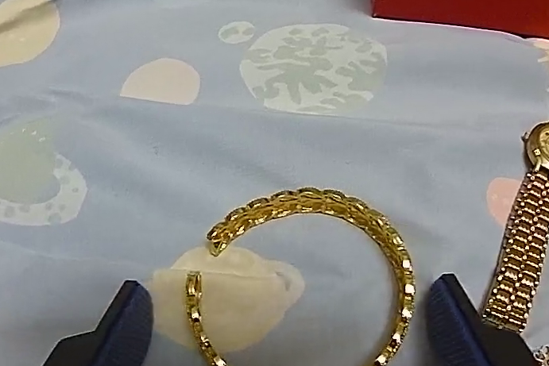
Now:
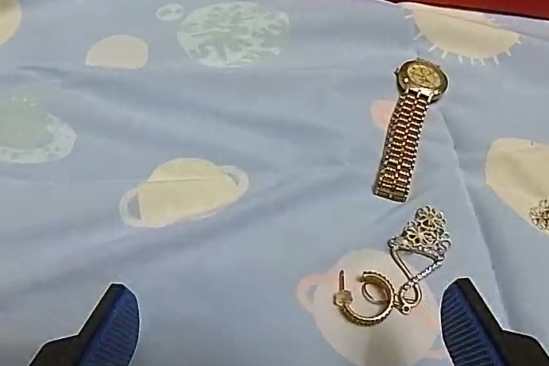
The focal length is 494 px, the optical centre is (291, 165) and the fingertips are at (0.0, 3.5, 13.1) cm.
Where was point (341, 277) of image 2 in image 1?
out of view
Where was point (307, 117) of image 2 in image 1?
[399, 198]
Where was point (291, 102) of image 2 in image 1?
[381, 174]
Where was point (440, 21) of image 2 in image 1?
out of view
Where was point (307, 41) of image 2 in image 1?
[409, 85]
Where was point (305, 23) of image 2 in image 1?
[408, 59]
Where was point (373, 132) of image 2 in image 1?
[486, 226]
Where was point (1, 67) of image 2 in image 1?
[23, 87]
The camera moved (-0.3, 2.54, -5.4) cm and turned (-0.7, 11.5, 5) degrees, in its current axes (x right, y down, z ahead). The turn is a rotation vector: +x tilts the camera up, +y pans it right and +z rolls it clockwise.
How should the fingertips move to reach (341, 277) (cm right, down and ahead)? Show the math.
Same point in image 1: out of view, so can't triangulate
Depth by eye ≈ 15.7 cm
Right of the camera = (x - centre x) * depth / focal length = (341 - 291) * 15.7 / 494 = 1.6 cm
Down from the camera = (y - centre y) * depth / focal length = (277 - 165) * 15.7 / 494 = 3.6 cm
Offset = (right, down, depth) - fingertips = (1.6, 3.6, 15.7) - (0.0, 3.5, 13.1) = (1.6, 0.1, 2.6) cm
Between the fingers? no
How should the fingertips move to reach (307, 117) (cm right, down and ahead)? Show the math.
Same point in image 1: (399, 198)
Lens distortion: small
Without the rotation = (399, 198) rotated by (0.7, -11.5, -5) degrees = (300, 186)
Disparity in y = 186 - 117 = 69 px
Pixels from centre = 186 - 165 = 21 px
Depth = (focal length * move down - pixels from centre * move ahead) / disparity = (494 * 2.54 - 21 * (-5.4)) / 69 = (1254.76 - (-113.4)) / 69 = 1368.16 / 69 = 19.8 cm
Right of the camera = (x - centre x) * depth / focal length = (307 - 291) * 19.8 / 494 = 0.6 cm
Down from the camera = (y - centre y) * depth / focal length = (117 - 165) * 19.8 / 494 = -1.9 cm
Offset = (right, down, depth) - fingertips = (0.6, -1.9, 19.8) - (0.0, 3.5, 13.1) = (0.6, -5.4, 6.7) cm
Between the fingers? no
